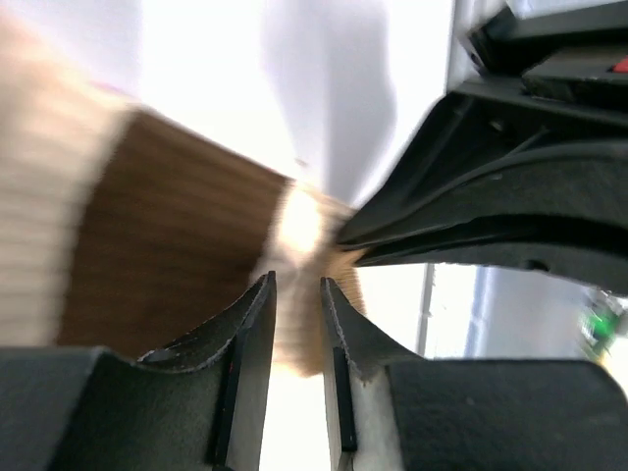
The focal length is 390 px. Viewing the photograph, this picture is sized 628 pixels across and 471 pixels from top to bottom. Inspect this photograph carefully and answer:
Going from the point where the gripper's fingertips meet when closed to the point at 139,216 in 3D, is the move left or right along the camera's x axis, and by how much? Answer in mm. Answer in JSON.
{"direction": "left", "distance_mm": 47}

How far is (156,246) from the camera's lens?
0.122 meters

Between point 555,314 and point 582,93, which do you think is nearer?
point 582,93

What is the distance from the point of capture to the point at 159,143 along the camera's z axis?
0.118m

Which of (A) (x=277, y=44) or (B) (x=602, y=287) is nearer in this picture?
(B) (x=602, y=287)

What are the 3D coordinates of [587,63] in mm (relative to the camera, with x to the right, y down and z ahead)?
(65, -41, 90)

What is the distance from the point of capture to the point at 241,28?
131mm

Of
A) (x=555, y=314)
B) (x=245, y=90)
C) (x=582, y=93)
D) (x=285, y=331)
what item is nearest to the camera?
(x=582, y=93)

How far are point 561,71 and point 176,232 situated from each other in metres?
0.117

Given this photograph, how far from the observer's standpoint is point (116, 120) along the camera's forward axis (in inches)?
4.27

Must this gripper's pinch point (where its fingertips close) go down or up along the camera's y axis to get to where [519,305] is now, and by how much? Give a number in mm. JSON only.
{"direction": "down", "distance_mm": 53}

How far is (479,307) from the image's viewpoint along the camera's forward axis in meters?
0.317

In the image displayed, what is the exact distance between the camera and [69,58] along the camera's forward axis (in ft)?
0.326

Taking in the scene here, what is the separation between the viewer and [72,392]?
0.103 feet

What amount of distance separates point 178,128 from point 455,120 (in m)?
0.098

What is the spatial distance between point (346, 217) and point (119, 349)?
105 millimetres

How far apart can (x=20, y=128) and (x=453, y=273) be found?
0.260 meters

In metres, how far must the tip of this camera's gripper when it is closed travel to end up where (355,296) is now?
0.051

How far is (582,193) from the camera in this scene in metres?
0.087

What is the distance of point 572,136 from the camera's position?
96 mm

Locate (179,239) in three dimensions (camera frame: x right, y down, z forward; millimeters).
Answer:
(-44, 1, 126)

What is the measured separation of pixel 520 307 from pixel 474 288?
13.5 centimetres

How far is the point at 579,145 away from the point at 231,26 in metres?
0.110

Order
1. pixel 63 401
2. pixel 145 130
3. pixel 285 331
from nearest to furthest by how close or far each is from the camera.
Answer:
pixel 63 401 < pixel 145 130 < pixel 285 331

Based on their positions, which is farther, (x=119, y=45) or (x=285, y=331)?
(x=285, y=331)

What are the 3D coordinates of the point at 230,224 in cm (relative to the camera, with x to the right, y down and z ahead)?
(-3.0, -0.5, 13.8)

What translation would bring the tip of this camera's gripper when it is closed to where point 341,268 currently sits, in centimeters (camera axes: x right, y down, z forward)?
(1.9, -0.4, 2.4)
